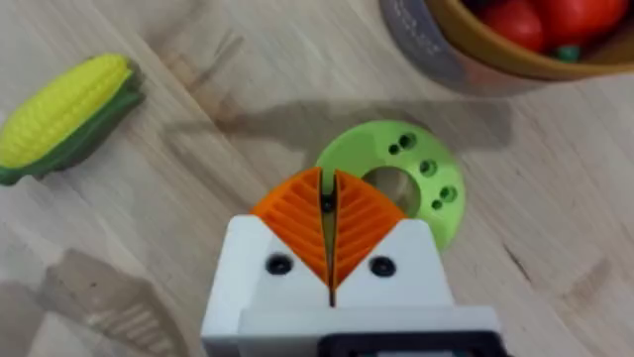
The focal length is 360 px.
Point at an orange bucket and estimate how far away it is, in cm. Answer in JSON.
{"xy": [494, 44], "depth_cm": 12.2}
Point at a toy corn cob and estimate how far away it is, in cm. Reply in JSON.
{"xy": [64, 114], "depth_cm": 18.4}
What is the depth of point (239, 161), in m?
0.22
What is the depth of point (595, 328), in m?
0.23
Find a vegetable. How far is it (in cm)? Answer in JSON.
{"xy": [416, 168], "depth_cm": 19.7}
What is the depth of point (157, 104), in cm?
21.3
